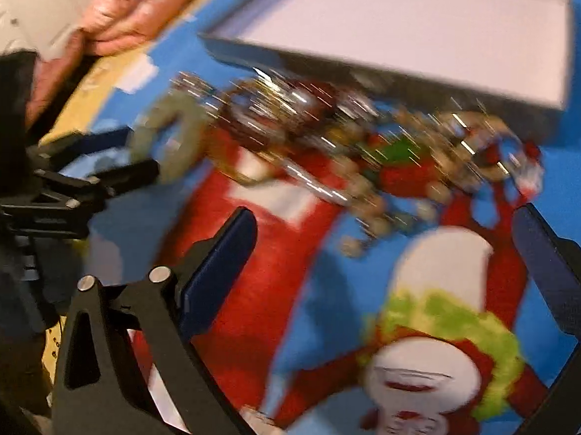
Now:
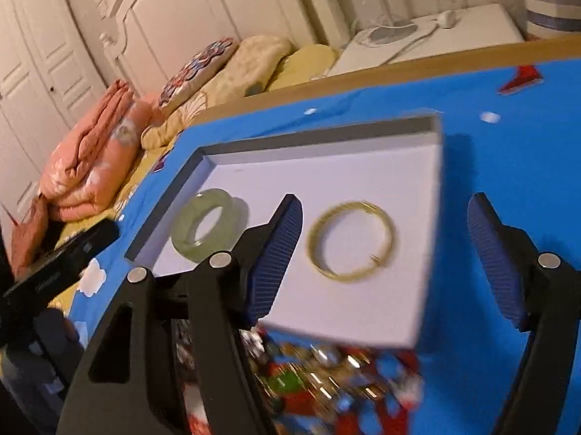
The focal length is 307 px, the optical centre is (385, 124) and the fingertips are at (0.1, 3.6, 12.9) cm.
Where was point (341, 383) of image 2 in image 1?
[461, 159]
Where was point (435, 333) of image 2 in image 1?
[556, 131]
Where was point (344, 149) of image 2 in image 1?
out of view
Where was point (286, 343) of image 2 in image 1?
[402, 112]
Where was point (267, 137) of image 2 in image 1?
out of view
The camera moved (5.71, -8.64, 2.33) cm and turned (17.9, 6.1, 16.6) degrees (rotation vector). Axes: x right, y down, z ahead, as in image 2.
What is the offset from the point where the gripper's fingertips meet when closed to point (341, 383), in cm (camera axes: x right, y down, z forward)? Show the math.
Match in image 1: (461, 159)
Lens distortion: too large to triangulate
Estimated depth ~ 12.2 cm
Right of the camera ~ -2.4 cm
Down from the camera ~ 14.2 cm
From the fingertips = (right, down, depth) - fingertips = (-2.4, 14.2, 12.2) - (0.1, 3.6, 12.9) = (-2.5, 10.6, -0.7) cm
Would the fingertips close on that exact spot? no
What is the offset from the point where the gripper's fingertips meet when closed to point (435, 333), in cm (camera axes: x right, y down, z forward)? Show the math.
Match in image 1: (556, 131)
Lens distortion: too large to triangulate
Estimated depth ~ 13.6 cm
Right of the camera ~ 2.7 cm
Down from the camera ~ 11.3 cm
From the fingertips = (right, down, depth) - fingertips = (2.7, 11.3, 13.6) - (0.1, 3.6, 12.9) = (2.6, 7.7, 0.7) cm
Would the fingertips close on that exact spot? no
